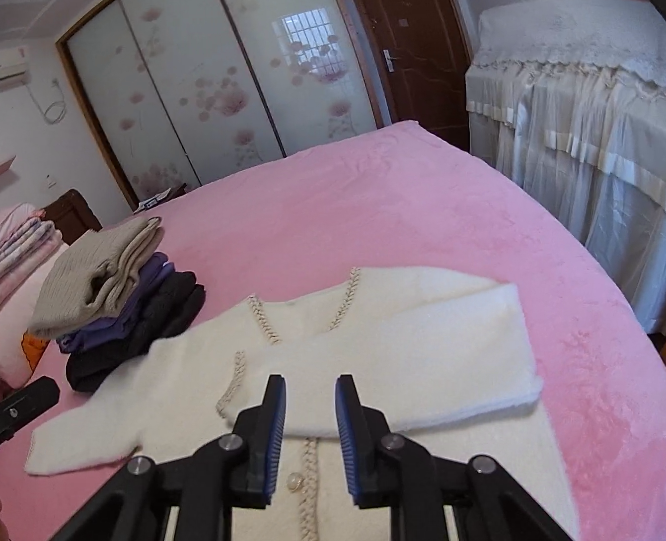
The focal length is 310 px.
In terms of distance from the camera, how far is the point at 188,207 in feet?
4.250

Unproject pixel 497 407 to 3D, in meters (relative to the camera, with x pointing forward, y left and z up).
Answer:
(0.266, -0.178, -0.139)

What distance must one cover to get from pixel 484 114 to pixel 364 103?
2.823 feet

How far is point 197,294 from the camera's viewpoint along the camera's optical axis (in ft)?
1.991

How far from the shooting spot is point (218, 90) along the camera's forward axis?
1807mm

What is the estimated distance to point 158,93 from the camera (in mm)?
1756

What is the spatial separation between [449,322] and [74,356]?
2.287ft

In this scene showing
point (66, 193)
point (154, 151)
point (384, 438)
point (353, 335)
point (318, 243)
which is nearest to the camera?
point (384, 438)

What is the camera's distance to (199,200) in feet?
4.317

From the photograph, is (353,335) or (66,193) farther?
(66,193)

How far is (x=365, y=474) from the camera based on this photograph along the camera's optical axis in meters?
0.068

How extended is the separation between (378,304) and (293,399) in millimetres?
195

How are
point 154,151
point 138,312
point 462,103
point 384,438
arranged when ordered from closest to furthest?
point 384,438, point 138,312, point 154,151, point 462,103

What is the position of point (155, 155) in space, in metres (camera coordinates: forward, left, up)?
(2.057, 1.412, 0.989)

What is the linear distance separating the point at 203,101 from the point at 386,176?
1755 millimetres

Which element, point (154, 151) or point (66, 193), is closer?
point (66, 193)

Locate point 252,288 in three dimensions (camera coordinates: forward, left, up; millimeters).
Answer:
(603, 162, -35)

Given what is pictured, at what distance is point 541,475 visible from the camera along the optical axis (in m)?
0.205

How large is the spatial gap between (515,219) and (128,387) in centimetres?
79.3

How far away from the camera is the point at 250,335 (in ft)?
1.563

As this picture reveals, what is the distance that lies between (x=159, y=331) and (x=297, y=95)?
1933 millimetres

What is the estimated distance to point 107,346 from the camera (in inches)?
16.82
